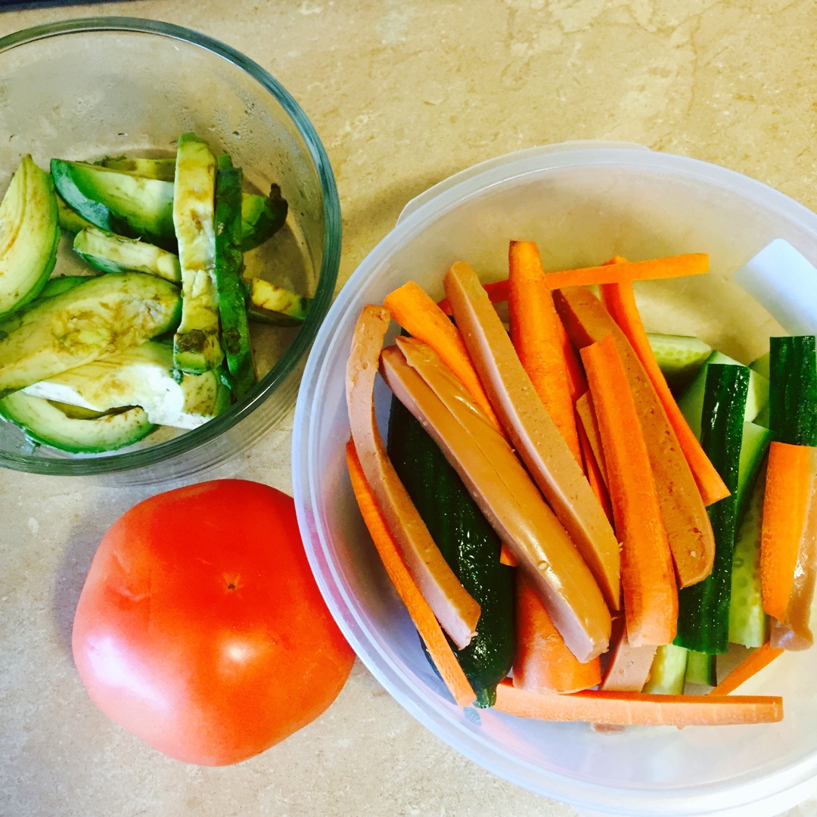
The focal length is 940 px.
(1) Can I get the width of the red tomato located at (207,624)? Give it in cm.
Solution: It measures about 8.7 cm.
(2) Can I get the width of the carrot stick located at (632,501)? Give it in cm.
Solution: It measures about 1.3 cm.
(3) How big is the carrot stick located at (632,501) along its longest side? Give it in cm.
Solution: 9.2 cm.
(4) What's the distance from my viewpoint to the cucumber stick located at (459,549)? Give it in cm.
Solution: Estimated at 27.7 cm.
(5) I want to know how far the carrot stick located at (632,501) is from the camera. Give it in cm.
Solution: Roughly 27.7 cm from the viewpoint.
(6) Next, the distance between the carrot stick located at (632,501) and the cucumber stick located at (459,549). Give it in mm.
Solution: That's roughly 53 mm.
